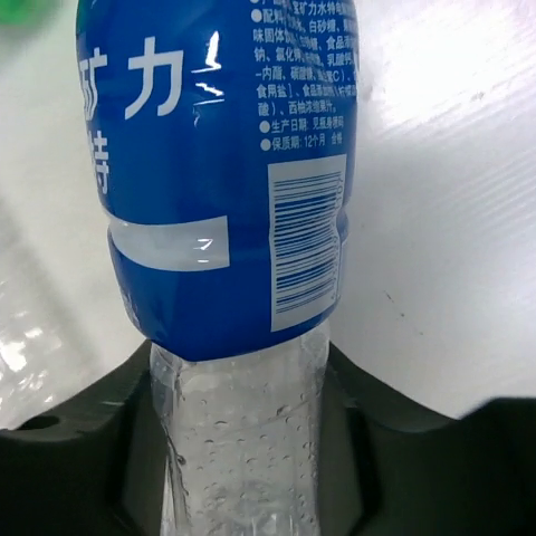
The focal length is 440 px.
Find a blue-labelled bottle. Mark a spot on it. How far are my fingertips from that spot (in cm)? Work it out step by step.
Where the fingertips would meet: at (239, 340), depth ≈ 14.9 cm
Blue-labelled bottle: at (221, 106), depth ≈ 7.4 cm
Forward = object depth - fingertip depth = 7.4 - 14.9 = -7.5 cm
Right of the fingertips ≈ -0.2 cm
Down from the fingertips ≈ -5.1 cm
Total distance = √(forward² + right² + down²) = √((-7.5)² + (-0.2)² + (-5.1)²) = 9.1 cm
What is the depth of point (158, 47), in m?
0.073
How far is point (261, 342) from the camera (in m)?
0.090
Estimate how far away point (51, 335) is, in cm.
23.9
